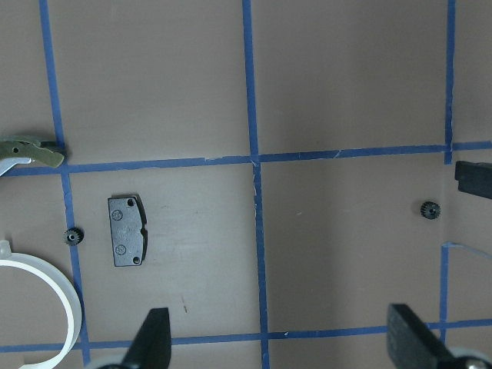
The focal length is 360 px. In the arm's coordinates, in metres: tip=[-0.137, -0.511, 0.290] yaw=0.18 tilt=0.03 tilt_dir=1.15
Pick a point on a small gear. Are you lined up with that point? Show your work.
Small gear: pixel (74, 236)
Going straight down, the gripper lands at: (256, 209)
Offset right in the picture ≈ -0.230 m
Offset up in the picture ≈ -0.027 m
Picture right, in the arm's axes = (cos(yaw), sin(yaw)) = (cos(0.18), sin(0.18)) = (0.984, 0.179)
Picture up, in the arm's axes = (-sin(yaw), cos(yaw)) = (-0.179, 0.984)
Move = offset right * picture right + offset up * picture up = -0.230 * (0.984, 0.179) + (-0.027) * (-0.179, 0.984) = (-0.221, -0.068) m
New position = tip + move = (-0.137, -0.511) + (-0.221, -0.068) = (-0.358, -0.579) m
Distance to move = sqrt((-0.221)^2 + (-0.068)^2) = 0.231 m
Lined up (within 0.02 m)? 0.231 >= 0.02, so no
